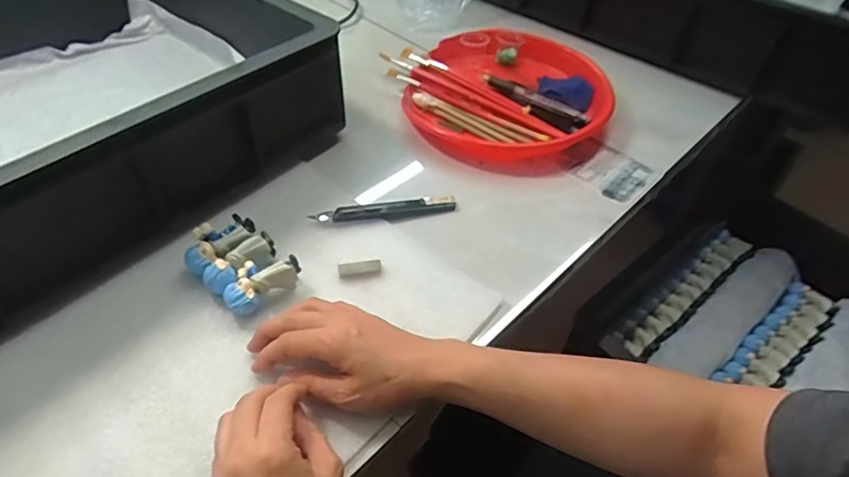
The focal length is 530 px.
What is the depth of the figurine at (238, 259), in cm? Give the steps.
Opposite edges: (204, 285), (273, 242)
Physical size ≈ 6.8 cm
Size in pixels = √((273 − 204)² + (285 − 242)²) = 81 px
Distance from the camera = focal length × physical size ÷ size in pixels = 530 × 6.8 ÷ 81 = 44.5 cm
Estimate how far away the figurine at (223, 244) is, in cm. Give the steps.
Opposite edges: (187, 267), (248, 218)
Physical size ≈ 6.7 cm
Size in pixels = √((248 − 187)² + (267 − 218)²) = 78 px
Distance from the camera = focal length × physical size ÷ size in pixels = 530 × 6.7 ÷ 78 = 45.5 cm
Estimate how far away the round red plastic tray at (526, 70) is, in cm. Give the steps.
Opposite edges: (401, 102), (616, 102)
Physical size ≈ 26.2 cm
Size in pixels = 616 − 401 = 215 px
Distance from the camera = focal length × physical size ÷ size in pixels = 530 × 26.2 ÷ 215 = 64.6 cm
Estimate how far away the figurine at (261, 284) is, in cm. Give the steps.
Opposite edges: (226, 305), (298, 262)
Physical size ≈ 6.9 cm
Size in pixels = √((298 − 226)² + (305 − 262)²) = 84 px
Distance from the camera = focal length × physical size ÷ size in pixels = 530 × 6.9 ÷ 84 = 43.5 cm
